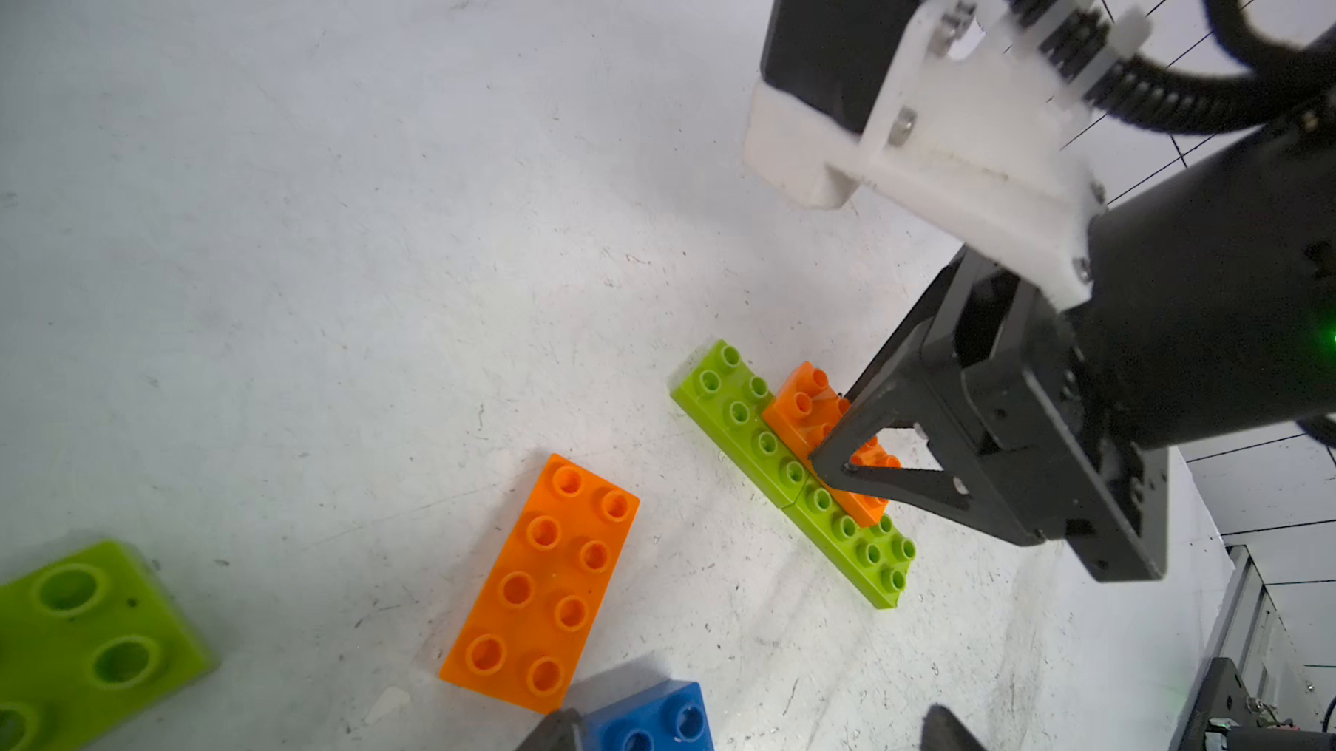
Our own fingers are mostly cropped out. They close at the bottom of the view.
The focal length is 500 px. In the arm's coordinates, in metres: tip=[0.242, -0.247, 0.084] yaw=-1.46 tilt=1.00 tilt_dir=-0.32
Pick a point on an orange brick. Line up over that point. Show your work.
Orange brick: at (514, 657)
Spot straight below the gripper: (623, 710)
Gap right in the picture ≈ -0.027 m
Gap up in the picture ≈ 0.012 m
Picture right, in the arm's axes = (cos(yaw), sin(yaw)) = (cos(-1.46), sin(-1.46)) = (0.111, -0.994)
Picture up, in the arm's axes = (-sin(yaw), cos(yaw)) = (0.994, 0.111)
Move = gap right × picture right + gap up × picture up = -0.027 × (0.111, -0.994) + 0.012 × (0.994, 0.111) = (0.009, 0.028) m
Target = tip + move = (0.242, -0.247) + (0.009, 0.028) = (0.251, -0.219) m
Distance to move = √(0.009² + 0.028²) = 0.029 m
Lined up to begin with (within 0.02 m)? 0.029 ≥ 0.02, so no
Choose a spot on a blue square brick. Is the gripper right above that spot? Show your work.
Blue square brick: at (648, 746)
Spot straight below the gripper: (623, 710)
Gap right in the picture ≈ 0.007 m
Gap up in the picture ≈ -0.008 m
Picture right, in the arm's axes = (cos(yaw), sin(yaw)) = (cos(-1.46), sin(-1.46)) = (0.111, -0.994)
Picture up, in the arm's axes = (-sin(yaw), cos(yaw)) = (0.994, 0.111)
Move = gap right × picture right + gap up × picture up = 0.007 × (0.111, -0.994) + (-0.008) × (0.994, 0.111) = (-0.007, -0.008) m
Target = tip + move = (0.242, -0.247) + (-0.007, -0.008) = (0.235, -0.255) m
Distance to move = √((-0.007)² + (-0.008)²) = 0.011 m
Lined up (within 0.02 m)? 0.011 < 0.02, so yes
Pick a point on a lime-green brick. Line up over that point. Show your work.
Lime-green brick: at (721, 392)
Spot straight below the gripper: (623, 710)
Gap right in the picture ≈ 0.035 m
Gap up in the picture ≈ 0.102 m
Picture right, in the arm's axes = (cos(yaw), sin(yaw)) = (cos(-1.46), sin(-1.46)) = (0.111, -0.994)
Picture up, in the arm's axes = (-sin(yaw), cos(yaw)) = (0.994, 0.111)
Move = gap right × picture right + gap up × picture up = 0.035 × (0.111, -0.994) + 0.102 × (0.994, 0.111) = (0.105, -0.023) m
Target = tip + move = (0.242, -0.247) + (0.105, -0.023) = (0.347, -0.270) m
Distance to move = √(0.105² + (-0.023)²) = 0.107 m
Lined up to begin with (within 0.02 m)? 0.107 ≥ 0.02, so no
